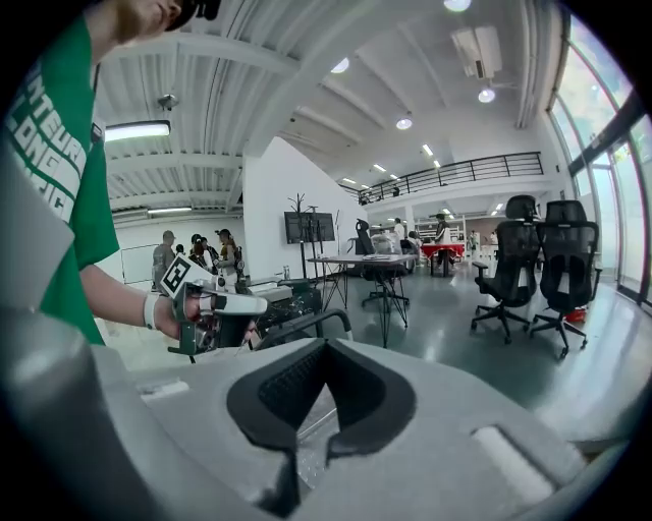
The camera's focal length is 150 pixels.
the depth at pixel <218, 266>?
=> 2.35 m.
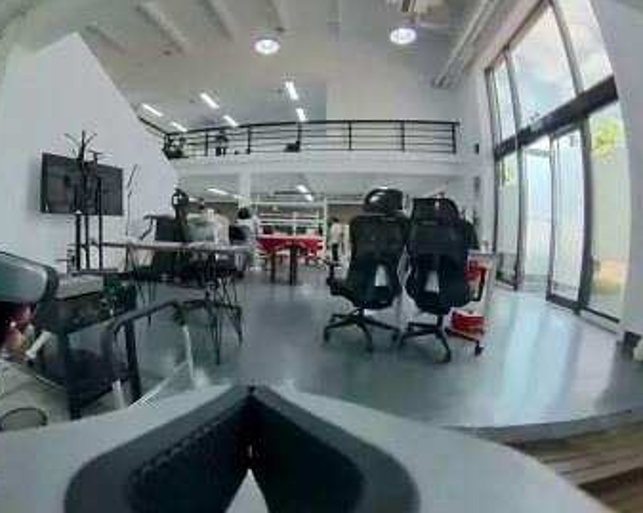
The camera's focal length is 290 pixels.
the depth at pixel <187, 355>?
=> 1.20 m.
